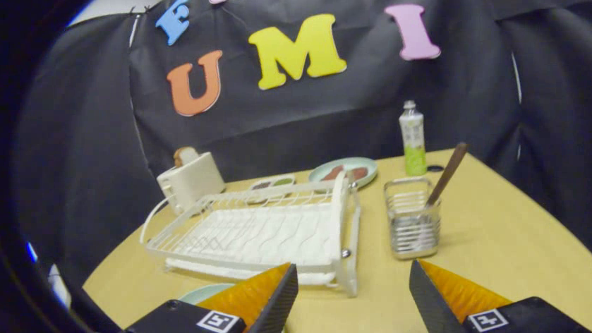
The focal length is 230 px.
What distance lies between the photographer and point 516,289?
13.0 centimetres

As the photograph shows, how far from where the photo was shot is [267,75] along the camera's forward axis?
0.83 meters

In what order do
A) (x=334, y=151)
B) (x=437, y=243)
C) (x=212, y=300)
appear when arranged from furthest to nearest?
(x=334, y=151), (x=437, y=243), (x=212, y=300)

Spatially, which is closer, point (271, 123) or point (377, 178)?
point (377, 178)

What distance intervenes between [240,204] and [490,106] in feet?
3.27

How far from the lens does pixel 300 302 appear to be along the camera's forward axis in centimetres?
25.4

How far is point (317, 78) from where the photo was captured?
79.4 centimetres

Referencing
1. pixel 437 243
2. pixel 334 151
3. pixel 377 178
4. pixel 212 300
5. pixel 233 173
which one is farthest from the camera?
pixel 233 173

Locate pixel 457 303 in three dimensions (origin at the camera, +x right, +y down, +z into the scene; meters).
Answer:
(0.069, 0.074, 0.066)

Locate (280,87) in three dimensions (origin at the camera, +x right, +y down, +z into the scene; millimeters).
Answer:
(-75, -347, 838)

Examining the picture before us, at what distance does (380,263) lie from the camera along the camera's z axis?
11.29 inches

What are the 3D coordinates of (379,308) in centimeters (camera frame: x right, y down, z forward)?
(8.8, 19.6, 20.6)

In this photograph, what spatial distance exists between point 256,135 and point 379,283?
79.4 centimetres

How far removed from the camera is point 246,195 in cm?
55.4

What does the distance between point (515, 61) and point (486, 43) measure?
152mm

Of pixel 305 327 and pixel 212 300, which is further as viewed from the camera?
pixel 305 327

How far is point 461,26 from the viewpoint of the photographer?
0.54 metres

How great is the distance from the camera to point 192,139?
989mm

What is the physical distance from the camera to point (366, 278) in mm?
266

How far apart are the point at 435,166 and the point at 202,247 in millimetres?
661

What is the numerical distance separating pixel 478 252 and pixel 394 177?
366 mm

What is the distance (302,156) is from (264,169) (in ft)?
0.59

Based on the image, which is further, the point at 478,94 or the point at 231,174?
the point at 231,174
